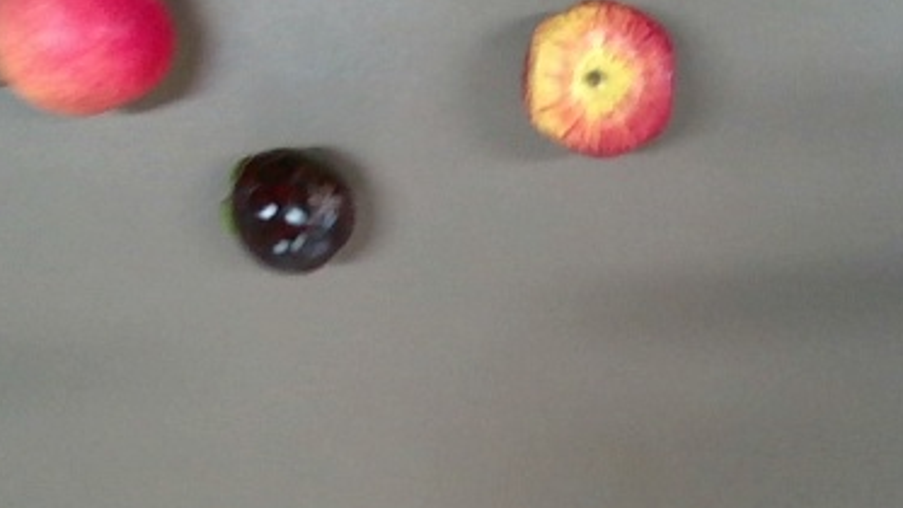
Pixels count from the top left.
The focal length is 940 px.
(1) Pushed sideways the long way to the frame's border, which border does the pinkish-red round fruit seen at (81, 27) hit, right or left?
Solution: Right
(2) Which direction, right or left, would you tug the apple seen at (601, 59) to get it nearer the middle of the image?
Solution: Left
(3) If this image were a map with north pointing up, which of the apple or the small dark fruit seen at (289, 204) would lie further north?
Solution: The apple
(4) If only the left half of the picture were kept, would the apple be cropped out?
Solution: Yes
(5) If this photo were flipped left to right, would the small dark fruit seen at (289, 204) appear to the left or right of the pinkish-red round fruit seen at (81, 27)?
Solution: Left
